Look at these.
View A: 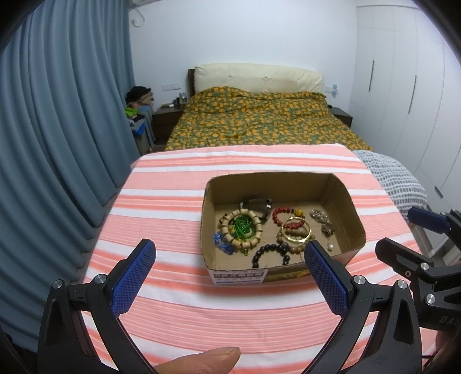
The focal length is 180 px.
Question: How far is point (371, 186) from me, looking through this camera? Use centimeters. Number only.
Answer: 45.7

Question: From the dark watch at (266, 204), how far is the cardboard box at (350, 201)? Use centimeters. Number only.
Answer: 18.3

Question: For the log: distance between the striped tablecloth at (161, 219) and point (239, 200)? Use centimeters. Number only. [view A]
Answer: 19.0

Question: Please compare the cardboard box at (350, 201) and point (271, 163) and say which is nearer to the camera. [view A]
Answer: cardboard box at (350, 201)

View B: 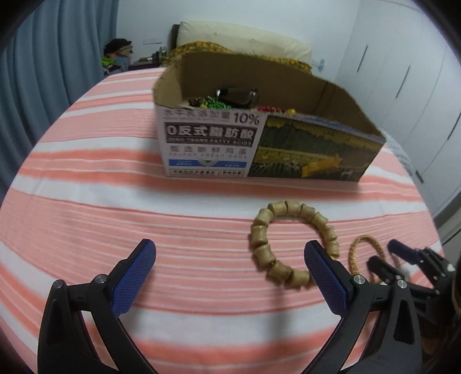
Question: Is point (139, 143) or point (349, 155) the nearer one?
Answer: point (349, 155)

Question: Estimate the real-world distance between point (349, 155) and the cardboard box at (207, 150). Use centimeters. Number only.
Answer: 16.3

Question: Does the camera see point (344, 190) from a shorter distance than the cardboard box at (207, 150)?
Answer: no

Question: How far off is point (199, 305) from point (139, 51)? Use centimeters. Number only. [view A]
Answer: 266.8

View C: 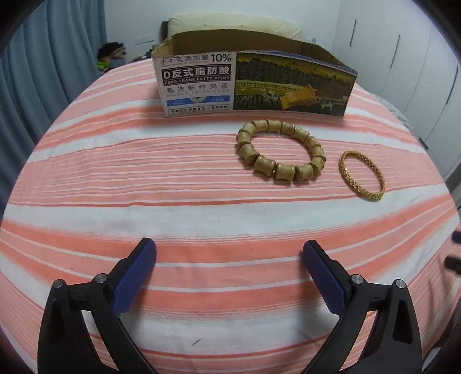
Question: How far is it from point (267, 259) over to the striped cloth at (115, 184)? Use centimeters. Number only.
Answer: 14.2

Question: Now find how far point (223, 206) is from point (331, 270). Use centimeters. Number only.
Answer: 8.6

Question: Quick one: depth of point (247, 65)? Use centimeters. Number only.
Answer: 15.8

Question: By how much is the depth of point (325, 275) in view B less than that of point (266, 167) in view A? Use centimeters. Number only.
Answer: 46.1

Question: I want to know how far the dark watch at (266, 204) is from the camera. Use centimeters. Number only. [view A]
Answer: 37.3

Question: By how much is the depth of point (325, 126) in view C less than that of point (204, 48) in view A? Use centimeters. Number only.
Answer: 144.0

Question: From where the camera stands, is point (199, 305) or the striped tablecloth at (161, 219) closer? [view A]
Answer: point (199, 305)

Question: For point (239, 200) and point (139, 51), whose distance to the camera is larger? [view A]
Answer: point (139, 51)

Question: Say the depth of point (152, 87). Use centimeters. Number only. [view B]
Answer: 32.2

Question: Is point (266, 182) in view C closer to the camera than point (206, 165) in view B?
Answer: yes

